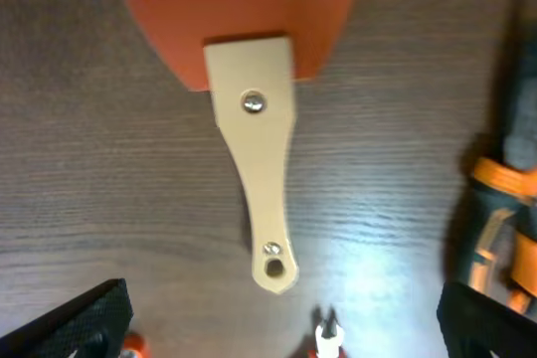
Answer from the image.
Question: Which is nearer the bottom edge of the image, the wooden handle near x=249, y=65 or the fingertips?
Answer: The fingertips

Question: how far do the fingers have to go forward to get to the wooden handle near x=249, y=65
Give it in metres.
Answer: Approx. 0.066 m

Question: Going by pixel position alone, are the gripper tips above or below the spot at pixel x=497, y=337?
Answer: Above

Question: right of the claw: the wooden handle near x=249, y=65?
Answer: Nope

